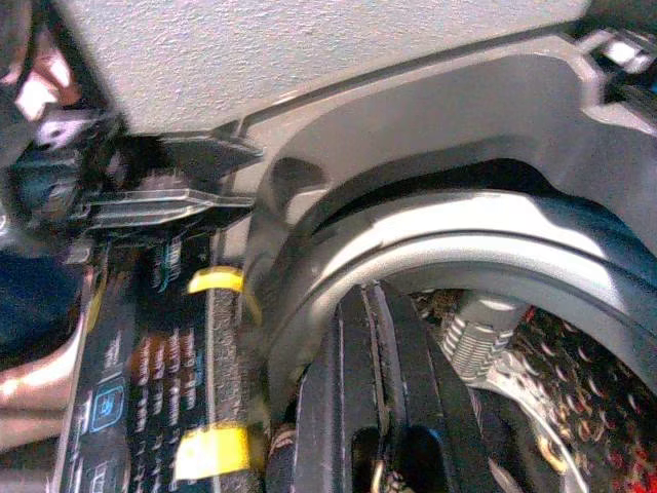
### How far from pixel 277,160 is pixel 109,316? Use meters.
0.150

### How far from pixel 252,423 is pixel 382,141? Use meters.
0.229

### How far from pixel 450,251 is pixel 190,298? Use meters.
0.259

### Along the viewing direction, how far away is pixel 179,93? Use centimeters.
45.3

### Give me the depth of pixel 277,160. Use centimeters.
29.5

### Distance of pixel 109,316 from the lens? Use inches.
8.0

